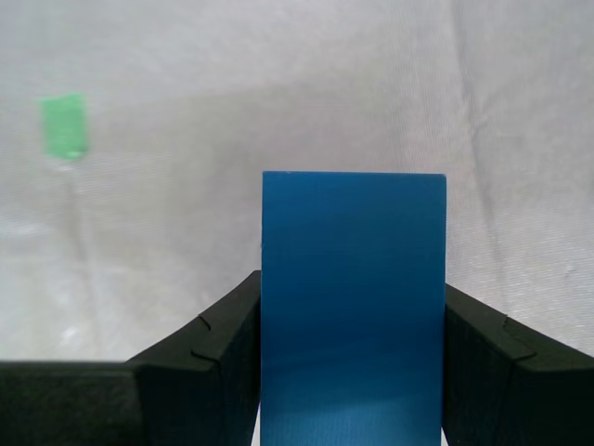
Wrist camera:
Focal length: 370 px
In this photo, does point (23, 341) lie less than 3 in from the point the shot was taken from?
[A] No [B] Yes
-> [A] No
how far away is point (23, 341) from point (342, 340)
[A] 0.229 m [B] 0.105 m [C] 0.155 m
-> [C] 0.155 m
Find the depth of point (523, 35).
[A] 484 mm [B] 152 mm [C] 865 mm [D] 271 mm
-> [B] 152 mm
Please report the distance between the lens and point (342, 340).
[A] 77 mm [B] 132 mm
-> [A] 77 mm
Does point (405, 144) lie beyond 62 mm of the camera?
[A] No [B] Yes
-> [B] Yes
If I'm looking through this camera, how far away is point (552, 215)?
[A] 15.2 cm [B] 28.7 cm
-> [A] 15.2 cm
